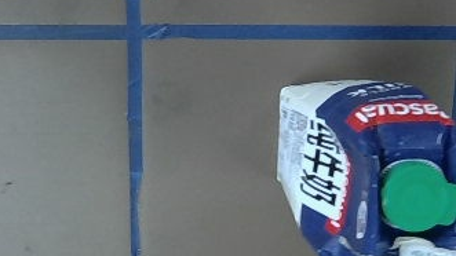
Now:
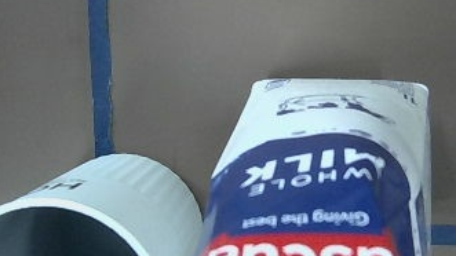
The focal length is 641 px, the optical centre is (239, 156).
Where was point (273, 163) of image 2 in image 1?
out of view
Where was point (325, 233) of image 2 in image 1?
out of view
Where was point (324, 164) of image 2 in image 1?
out of view
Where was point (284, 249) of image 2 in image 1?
out of view
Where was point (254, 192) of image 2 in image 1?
out of view
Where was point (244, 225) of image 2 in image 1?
out of view
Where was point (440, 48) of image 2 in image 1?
out of view
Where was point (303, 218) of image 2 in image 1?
out of view
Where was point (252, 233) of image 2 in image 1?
out of view
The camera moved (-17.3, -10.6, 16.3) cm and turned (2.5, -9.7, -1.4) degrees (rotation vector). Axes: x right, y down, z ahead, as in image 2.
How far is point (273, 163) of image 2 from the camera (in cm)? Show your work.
In image 1: out of view, so can't triangulate
Estimated depth: about 16.7 cm
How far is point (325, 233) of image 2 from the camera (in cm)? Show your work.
In image 1: out of view, so can't triangulate
Estimated depth: about 13.8 cm
